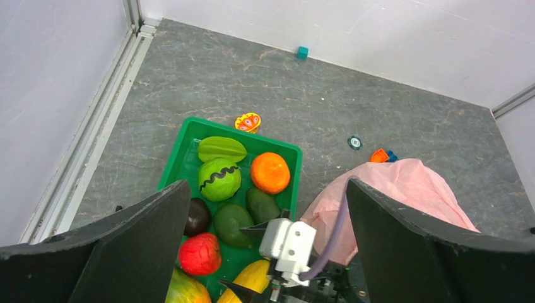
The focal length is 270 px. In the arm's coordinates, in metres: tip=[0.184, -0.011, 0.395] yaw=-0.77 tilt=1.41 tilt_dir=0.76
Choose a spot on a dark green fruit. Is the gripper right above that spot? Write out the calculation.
Dark green fruit: at (262, 207)
Spot straight below the gripper: (214, 271)
Offset right in the picture ≈ 0.072 m
Offset up in the picture ≈ 0.101 m
Picture right, in the arm's axes = (cos(yaw), sin(yaw)) = (cos(-0.77), sin(-0.77)) = (0.718, -0.696)
Picture up, in the arm's axes = (-sin(yaw), cos(yaw)) = (0.696, 0.718)
Move = offset right · picture right + offset up · picture up = 0.072 · (0.718, -0.696) + 0.101 · (0.696, 0.718) = (0.122, 0.022) m
Goal = tip + move = (0.184, -0.011) + (0.122, 0.022) = (0.306, 0.011) m
Distance to move = √(0.122² + 0.022²) = 0.124 m
Lined up (within 0.02 m)? 0.124 ≥ 0.02, so no
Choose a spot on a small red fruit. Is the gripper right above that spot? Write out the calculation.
Small red fruit: at (199, 252)
Spot straight below the gripper: (214, 271)
Offset right in the picture ≈ -0.030 m
Offset up in the picture ≈ 0.020 m
Picture right, in the arm's axes = (cos(yaw), sin(yaw)) = (cos(-0.77), sin(-0.77)) = (0.718, -0.696)
Picture up, in the arm's axes = (-sin(yaw), cos(yaw)) = (0.696, 0.718)
Move = offset right · picture right + offset up · picture up = -0.030 · (0.718, -0.696) + 0.020 · (0.696, 0.718) = (-0.008, 0.035) m
Goal = tip + move = (0.184, -0.011) + (-0.008, 0.035) = (0.176, 0.024) m
Distance to move = √((-0.008)² + 0.035²) = 0.036 m
Lined up (within 0.02 m)? 0.036 ≥ 0.02, so no
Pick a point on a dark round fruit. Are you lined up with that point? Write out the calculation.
Dark round fruit: at (199, 217)
Spot straight below the gripper: (214, 271)
Offset right in the picture ≈ -0.036 m
Offset up in the picture ≈ 0.076 m
Picture right, in the arm's axes = (cos(yaw), sin(yaw)) = (cos(-0.77), sin(-0.77)) = (0.718, -0.696)
Picture up, in the arm's axes = (-sin(yaw), cos(yaw)) = (0.696, 0.718)
Move = offset right · picture right + offset up · picture up = -0.036 · (0.718, -0.696) + 0.076 · (0.696, 0.718) = (0.027, 0.080) m
Goal = tip + move = (0.184, -0.011) + (0.027, 0.080) = (0.211, 0.069) m
Distance to move = √(0.027² + 0.080²) = 0.084 m
Lined up (within 0.02 m)? 0.084 ≥ 0.02, so no
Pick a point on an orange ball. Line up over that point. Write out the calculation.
Orange ball: at (270, 170)
Spot straight below the gripper: (214, 271)
Offset right in the picture ≈ 0.086 m
Offset up in the picture ≈ 0.175 m
Picture right, in the arm's axes = (cos(yaw), sin(yaw)) = (cos(-0.77), sin(-0.77)) = (0.718, -0.696)
Picture up, in the arm's axes = (-sin(yaw), cos(yaw)) = (0.696, 0.718)
Move = offset right · picture right + offset up · picture up = 0.086 · (0.718, -0.696) + 0.175 · (0.696, 0.718) = (0.184, 0.066) m
Goal = tip + move = (0.184, -0.011) + (0.184, 0.066) = (0.368, 0.055) m
Distance to move = √(0.184² + 0.066²) = 0.195 m
Lined up to begin with (within 0.02 m)? 0.195 ≥ 0.02, so no
